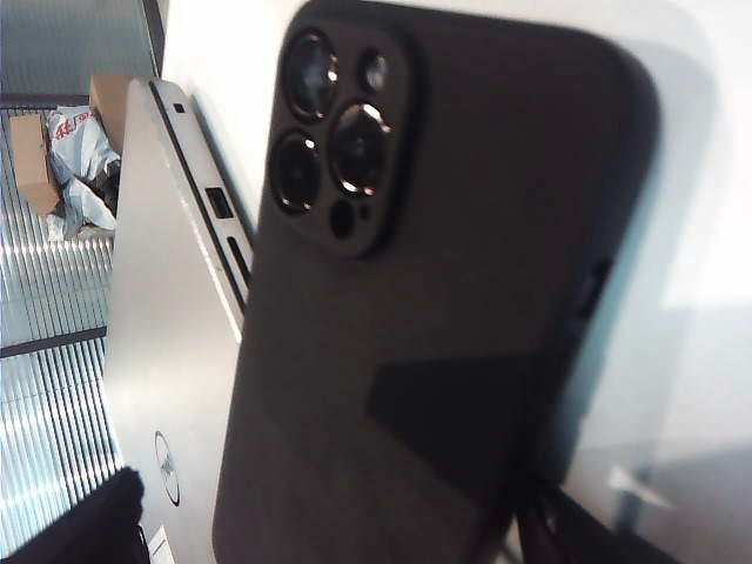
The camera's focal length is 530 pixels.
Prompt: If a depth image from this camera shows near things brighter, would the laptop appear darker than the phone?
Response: yes

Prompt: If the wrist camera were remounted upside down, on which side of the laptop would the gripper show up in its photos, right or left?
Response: left

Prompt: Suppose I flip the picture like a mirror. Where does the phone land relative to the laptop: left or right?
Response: left

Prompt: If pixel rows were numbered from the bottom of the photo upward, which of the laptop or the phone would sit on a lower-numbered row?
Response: the laptop

